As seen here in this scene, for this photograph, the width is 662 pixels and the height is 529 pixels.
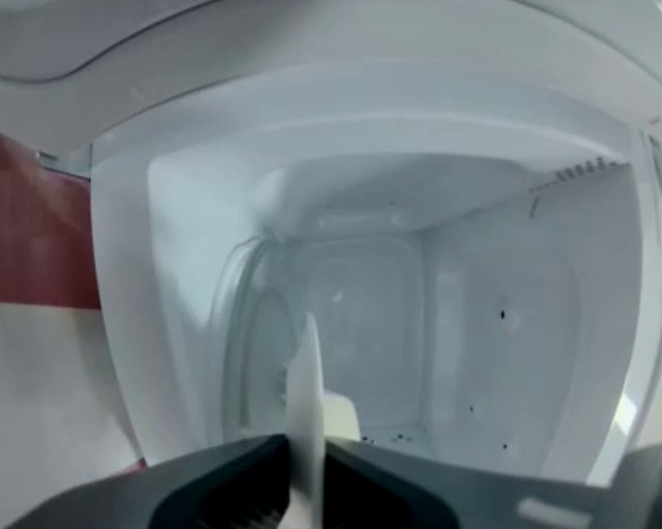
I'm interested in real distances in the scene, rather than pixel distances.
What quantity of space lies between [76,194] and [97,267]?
0.04 meters

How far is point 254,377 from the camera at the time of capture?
12.9 cm

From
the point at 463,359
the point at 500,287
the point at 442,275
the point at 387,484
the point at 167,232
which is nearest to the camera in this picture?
the point at 387,484

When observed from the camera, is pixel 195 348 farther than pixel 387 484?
Yes

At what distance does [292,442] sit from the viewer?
3.31 inches

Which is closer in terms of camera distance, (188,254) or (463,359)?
(188,254)

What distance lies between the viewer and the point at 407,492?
0.05 meters

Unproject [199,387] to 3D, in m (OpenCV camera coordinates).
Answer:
(-0.050, 0.046, 0.076)

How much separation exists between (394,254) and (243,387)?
0.882ft

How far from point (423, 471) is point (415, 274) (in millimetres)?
294

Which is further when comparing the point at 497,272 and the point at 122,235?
the point at 497,272

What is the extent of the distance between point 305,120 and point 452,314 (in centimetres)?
28.2

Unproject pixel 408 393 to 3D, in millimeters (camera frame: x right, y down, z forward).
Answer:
(124, 190, 333)

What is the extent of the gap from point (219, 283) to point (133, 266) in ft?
0.14

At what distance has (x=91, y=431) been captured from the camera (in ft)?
0.17

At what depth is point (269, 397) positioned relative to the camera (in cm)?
14.9

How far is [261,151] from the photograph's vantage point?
0.241ft

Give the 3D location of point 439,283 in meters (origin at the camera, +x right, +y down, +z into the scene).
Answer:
(0.137, 0.021, 0.303)

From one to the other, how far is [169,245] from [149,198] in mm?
17

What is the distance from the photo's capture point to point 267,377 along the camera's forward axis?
15.3 centimetres

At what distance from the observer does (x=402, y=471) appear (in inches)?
2.26

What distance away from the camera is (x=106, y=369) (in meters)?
0.07

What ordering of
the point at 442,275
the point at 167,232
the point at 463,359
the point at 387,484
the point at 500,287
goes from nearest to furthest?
the point at 387,484 < the point at 167,232 < the point at 500,287 < the point at 463,359 < the point at 442,275
